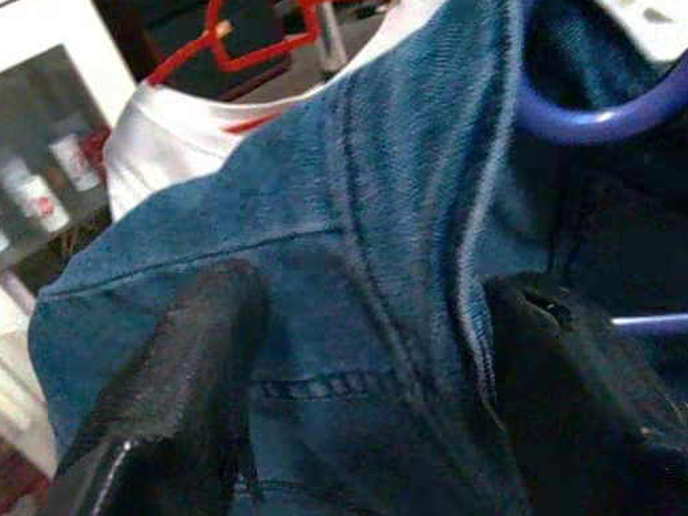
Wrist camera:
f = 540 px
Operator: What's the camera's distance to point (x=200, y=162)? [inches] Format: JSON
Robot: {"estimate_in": 16}
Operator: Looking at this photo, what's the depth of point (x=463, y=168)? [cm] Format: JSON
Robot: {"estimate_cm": 8}
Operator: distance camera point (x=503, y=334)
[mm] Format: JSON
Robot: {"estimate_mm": 90}
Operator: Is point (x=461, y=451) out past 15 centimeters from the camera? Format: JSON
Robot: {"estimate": false}
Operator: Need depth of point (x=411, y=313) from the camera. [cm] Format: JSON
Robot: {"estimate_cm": 9}
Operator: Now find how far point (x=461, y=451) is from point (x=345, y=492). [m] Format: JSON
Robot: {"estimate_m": 0.05}
